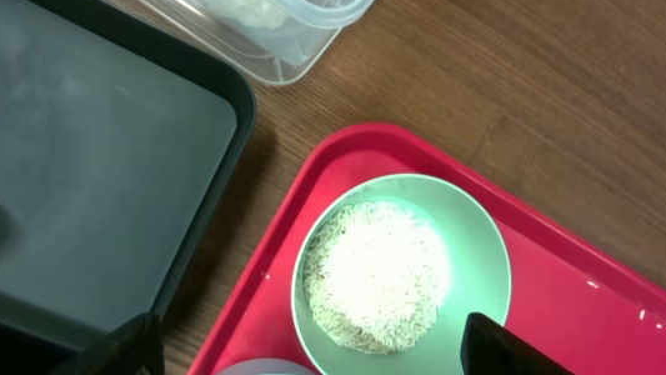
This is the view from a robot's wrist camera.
What's the distance to the spot at pixel (617, 9) from the camera position?
1) 29.8 cm
2) 15.3 cm

1

How far does the spot at pixel (290, 89) lie from the point of view of this shot?
1) 51.4 cm
2) 24.7 cm

2

How far away from the viewer does the spot at pixel (439, 129) sit?
1) 15.0 cm
2) 26.8 cm

2

